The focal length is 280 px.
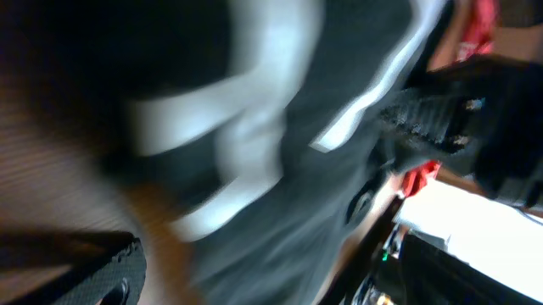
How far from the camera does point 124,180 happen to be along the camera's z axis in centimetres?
8.4

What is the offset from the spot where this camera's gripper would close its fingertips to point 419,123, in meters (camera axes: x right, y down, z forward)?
(0.095, -0.053, 0.080)

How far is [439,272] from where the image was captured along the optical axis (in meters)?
0.072

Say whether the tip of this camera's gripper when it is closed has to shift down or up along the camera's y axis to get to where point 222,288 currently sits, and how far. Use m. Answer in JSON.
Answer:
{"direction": "down", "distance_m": 0.038}

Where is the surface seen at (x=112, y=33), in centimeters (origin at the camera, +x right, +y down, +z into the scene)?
(-4.0, -3.0, 6.8)

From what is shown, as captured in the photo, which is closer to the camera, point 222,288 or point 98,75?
point 98,75

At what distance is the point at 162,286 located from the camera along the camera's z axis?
0.368 ft

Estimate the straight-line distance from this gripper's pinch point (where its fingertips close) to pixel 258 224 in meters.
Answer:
0.047

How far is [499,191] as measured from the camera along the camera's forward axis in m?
0.148

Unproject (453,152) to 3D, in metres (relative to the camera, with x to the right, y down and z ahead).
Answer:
(0.112, -0.001, 0.169)

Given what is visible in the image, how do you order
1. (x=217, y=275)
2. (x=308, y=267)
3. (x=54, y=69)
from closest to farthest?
(x=54, y=69)
(x=217, y=275)
(x=308, y=267)

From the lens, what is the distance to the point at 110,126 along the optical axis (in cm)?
7.6

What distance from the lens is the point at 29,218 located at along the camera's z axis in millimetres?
68

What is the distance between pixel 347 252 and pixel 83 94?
14.44 inches

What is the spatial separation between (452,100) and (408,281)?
0.402ft

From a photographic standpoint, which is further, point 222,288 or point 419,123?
point 419,123

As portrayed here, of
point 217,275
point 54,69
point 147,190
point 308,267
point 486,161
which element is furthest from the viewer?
point 308,267

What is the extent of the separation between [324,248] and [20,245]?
0.218m

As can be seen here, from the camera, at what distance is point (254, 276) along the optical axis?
0.165m

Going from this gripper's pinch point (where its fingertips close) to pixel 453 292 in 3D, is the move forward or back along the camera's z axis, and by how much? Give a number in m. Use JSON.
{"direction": "back", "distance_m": 0.028}

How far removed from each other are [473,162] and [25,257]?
0.206 m

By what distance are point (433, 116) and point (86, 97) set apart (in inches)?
7.06

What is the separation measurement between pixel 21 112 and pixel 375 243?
475 millimetres

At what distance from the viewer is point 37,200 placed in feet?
0.223

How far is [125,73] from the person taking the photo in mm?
73

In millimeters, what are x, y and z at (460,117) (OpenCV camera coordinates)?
(113, -22, 163)

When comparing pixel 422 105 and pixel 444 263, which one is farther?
pixel 422 105
